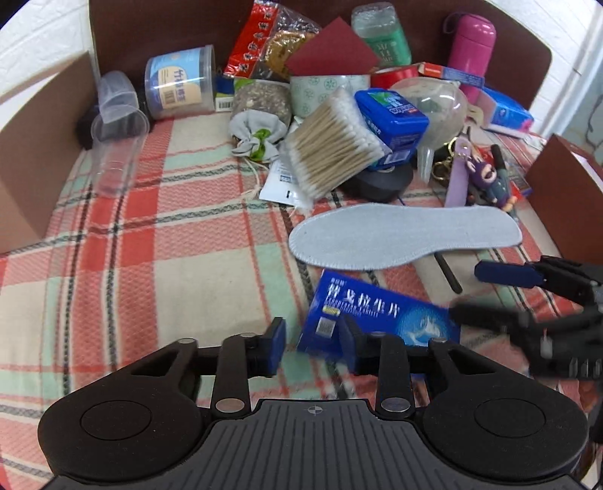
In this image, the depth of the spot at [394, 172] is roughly 0.252 m.
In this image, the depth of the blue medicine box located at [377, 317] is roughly 0.168 m.
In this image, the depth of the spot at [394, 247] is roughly 0.213 m.
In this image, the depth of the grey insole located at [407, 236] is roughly 0.220 m.
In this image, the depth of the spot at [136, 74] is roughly 0.274 m.
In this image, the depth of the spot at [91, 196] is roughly 0.217 m.
